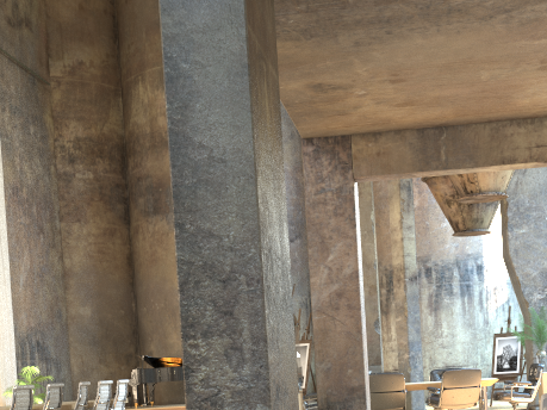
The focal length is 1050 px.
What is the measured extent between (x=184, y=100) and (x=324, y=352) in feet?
25.5

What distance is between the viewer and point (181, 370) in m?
25.4

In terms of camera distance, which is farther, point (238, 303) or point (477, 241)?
point (477, 241)

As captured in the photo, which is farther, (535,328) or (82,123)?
(82,123)

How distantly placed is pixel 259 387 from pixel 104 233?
2370cm

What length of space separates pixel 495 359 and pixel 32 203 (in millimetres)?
11865

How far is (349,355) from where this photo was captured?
12.9 meters

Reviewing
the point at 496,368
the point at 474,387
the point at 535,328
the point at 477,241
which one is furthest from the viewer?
the point at 477,241

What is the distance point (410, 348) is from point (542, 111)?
281 inches

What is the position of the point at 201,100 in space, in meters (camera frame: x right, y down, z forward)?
(-0.36, -0.51, 5.53)

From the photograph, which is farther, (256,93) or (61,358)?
(61,358)

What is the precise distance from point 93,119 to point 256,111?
23.9 m

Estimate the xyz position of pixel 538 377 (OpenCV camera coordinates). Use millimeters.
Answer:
(3930, 2515, 15272)

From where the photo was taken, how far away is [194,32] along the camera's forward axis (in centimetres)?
559

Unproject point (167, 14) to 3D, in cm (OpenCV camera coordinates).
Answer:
(-53, -94, 563)

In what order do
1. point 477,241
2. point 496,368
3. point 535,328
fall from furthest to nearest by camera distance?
point 477,241, point 496,368, point 535,328

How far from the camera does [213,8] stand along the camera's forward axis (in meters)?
5.59

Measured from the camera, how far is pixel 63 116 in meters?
28.6

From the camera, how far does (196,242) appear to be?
544cm

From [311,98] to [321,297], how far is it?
272cm

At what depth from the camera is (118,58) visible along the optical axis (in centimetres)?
3009

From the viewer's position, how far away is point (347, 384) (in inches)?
504

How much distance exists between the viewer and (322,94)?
37.2 feet
